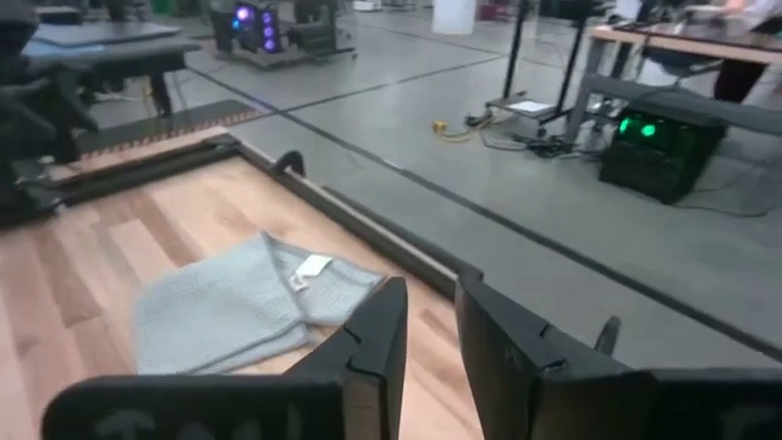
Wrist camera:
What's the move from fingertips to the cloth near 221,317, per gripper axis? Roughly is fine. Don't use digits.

left: twenty-one centimetres, down: twenty-one centimetres, forward: thirty centimetres

